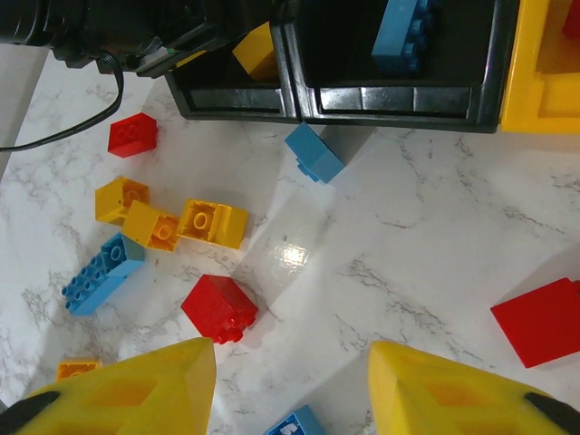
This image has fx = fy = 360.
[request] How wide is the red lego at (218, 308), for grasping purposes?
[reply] Just about 0.049 m.
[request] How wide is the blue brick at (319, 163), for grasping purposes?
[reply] Just about 0.024 m.
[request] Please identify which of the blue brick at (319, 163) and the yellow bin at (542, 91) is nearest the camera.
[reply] Going with the yellow bin.
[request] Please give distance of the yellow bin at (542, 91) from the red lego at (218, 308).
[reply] The distance is about 0.222 m.
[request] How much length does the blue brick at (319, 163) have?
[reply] That's around 0.042 m.
